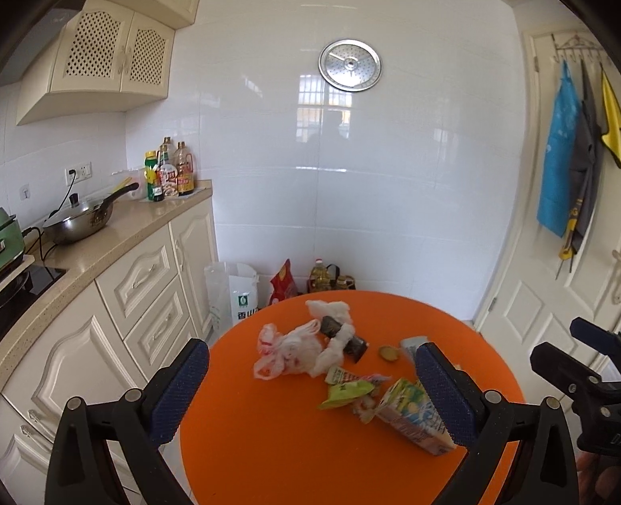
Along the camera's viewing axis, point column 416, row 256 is 139.4 centimeters out.
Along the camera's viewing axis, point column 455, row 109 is 98.6 centimeters out.
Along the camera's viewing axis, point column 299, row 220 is 132.8 centimeters out.
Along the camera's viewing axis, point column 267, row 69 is 96.5 centimeters out.
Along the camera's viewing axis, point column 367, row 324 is 48.8 centimeters out.
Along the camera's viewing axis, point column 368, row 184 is 122.1 centimeters out.
